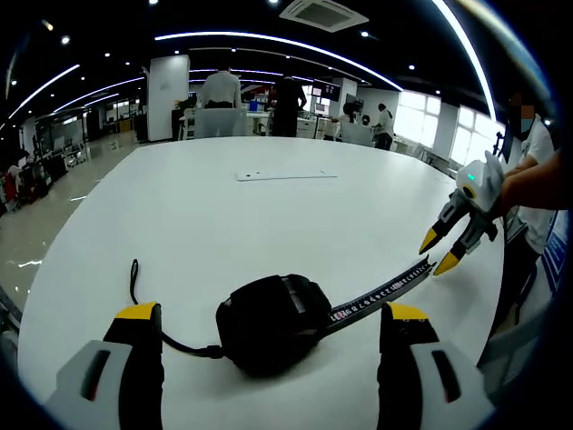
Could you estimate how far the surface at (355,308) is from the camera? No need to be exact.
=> Estimated at 7 inches.
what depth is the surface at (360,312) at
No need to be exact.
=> About 7 inches from the camera.
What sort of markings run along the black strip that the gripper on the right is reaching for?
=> It has pale numbers and measuring lines along it.
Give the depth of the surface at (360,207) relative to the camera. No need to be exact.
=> Roughly 16 inches from the viewpoint.
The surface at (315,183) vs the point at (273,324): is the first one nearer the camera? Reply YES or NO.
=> NO
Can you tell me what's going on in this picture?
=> A black tape measure with a wrist cord lies on a white table in an office, while another gripper with yellow tips reaches toward the end of its pulled-out tape.
